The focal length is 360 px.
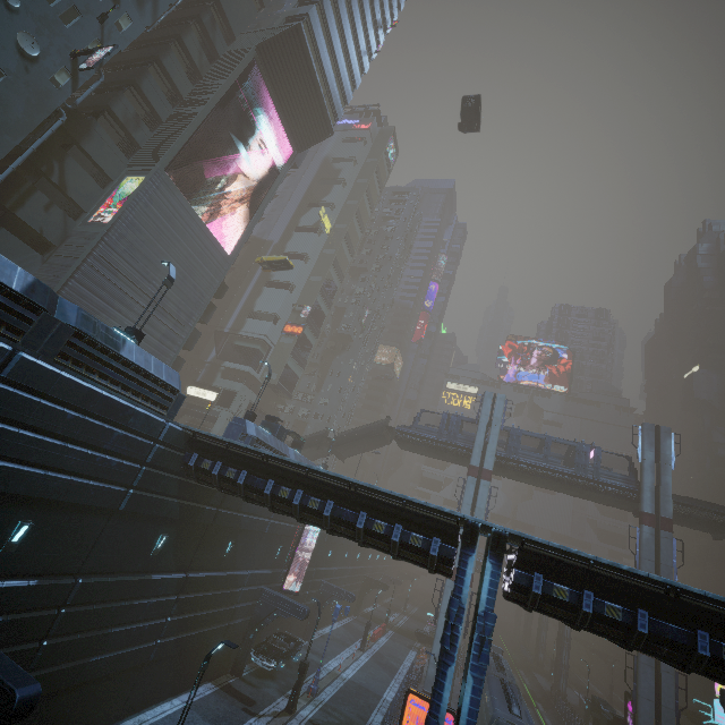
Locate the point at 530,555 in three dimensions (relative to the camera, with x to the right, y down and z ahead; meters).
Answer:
(5.21, 5.98, 11.22)

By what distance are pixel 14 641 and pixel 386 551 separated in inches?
471

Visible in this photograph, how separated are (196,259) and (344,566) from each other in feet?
120

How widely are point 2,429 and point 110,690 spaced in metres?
12.9

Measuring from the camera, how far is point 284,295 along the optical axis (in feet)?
181

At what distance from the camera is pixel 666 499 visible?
99.4 ft

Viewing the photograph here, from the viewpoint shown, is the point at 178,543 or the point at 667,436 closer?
the point at 178,543

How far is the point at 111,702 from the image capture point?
15.3 meters

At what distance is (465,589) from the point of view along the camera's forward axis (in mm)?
11383

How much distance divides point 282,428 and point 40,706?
718 inches

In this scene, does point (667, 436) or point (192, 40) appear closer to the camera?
point (192, 40)

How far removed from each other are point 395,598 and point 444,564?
246 ft

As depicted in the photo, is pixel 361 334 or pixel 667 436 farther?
pixel 361 334

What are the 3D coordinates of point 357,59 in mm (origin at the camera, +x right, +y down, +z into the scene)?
(-565, -33594, 40188)

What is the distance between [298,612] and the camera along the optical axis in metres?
23.6

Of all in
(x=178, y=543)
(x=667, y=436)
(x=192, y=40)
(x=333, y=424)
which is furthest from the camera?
(x=333, y=424)

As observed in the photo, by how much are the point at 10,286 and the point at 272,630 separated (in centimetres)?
2898

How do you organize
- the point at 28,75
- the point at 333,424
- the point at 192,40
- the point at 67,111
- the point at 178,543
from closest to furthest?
1. the point at 178,543
2. the point at 28,75
3. the point at 67,111
4. the point at 192,40
5. the point at 333,424

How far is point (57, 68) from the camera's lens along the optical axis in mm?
19656

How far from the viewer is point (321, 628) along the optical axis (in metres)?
38.3

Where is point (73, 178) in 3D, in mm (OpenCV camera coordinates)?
(-17965, -11426, 22500)

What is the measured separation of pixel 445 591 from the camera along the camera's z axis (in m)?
30.9

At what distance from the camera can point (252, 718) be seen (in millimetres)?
19297
